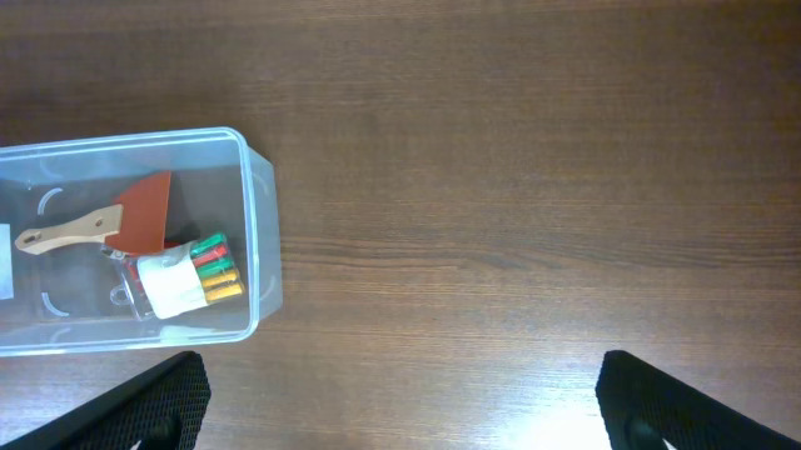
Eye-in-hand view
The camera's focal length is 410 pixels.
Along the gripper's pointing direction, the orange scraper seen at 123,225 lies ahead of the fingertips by 312 millimeters.
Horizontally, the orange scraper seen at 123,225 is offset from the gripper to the left.
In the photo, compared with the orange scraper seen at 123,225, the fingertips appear lower.
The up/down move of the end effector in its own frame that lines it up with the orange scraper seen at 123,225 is 107 millimeters down.
